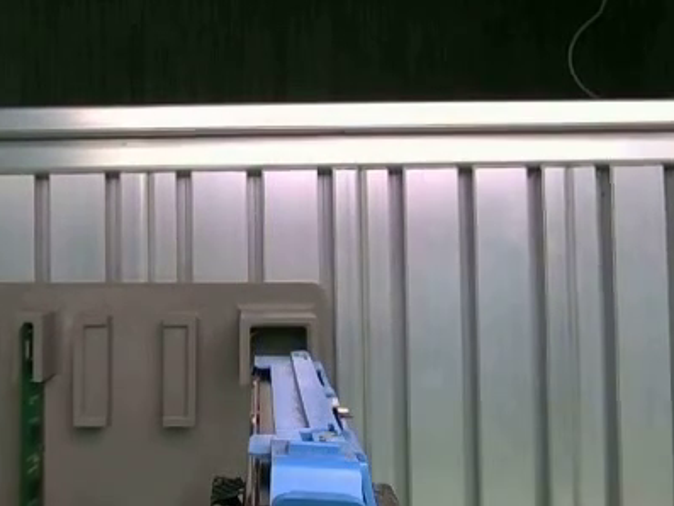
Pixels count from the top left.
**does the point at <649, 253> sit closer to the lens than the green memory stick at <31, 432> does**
Nope

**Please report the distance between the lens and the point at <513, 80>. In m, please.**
1.230

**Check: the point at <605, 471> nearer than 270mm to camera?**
Nope

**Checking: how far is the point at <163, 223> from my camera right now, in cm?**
36.8

